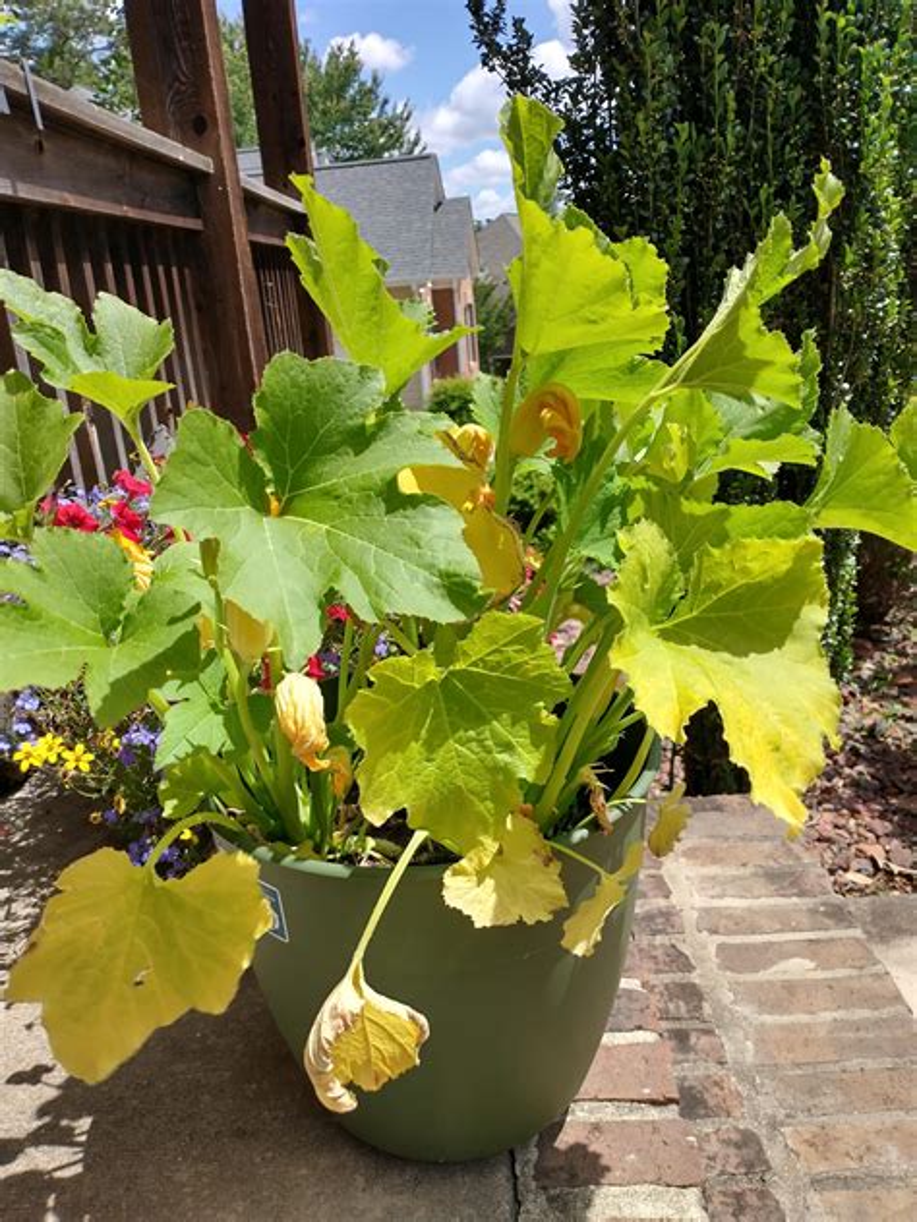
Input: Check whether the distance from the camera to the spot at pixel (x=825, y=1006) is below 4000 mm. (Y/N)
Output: Y
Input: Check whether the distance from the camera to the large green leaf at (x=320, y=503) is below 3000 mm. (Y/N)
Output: Y
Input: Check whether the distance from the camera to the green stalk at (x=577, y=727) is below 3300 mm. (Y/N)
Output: Y
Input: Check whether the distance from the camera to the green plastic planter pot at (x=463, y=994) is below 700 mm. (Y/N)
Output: N
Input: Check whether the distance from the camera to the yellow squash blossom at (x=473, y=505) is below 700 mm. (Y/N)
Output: N
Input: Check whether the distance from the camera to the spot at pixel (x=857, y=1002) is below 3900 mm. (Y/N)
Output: Y
